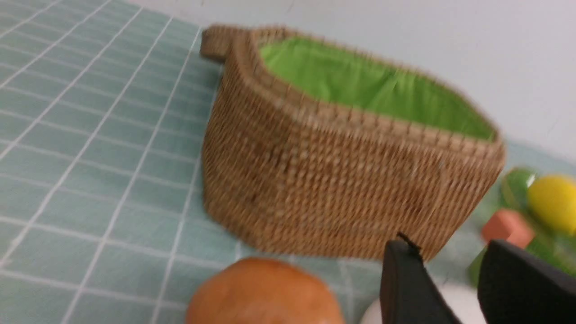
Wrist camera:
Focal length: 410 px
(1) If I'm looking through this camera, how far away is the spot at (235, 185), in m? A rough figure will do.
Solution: 0.32
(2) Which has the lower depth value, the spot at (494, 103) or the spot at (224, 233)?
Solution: spot at (224, 233)
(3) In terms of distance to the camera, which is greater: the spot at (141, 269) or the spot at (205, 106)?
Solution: spot at (205, 106)
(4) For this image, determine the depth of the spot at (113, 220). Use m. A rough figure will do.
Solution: 0.30
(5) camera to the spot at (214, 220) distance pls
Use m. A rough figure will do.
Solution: 0.33
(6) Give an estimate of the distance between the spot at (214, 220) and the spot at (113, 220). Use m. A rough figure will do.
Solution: 0.07
